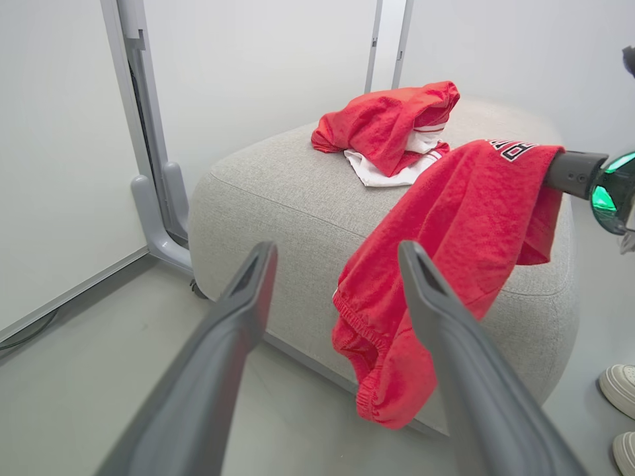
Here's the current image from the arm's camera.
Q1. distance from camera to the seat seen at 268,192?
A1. 17.6 inches.

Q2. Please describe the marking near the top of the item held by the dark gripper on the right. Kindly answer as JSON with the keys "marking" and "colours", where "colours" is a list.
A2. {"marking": "partly visible lettering", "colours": ["black", "white"]}

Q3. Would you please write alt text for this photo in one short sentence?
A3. A robot gripper holds up a red garment beside a light grey upholstered seat with more clothing on top.

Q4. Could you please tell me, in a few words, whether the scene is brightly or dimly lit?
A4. Brightly and evenly lit.

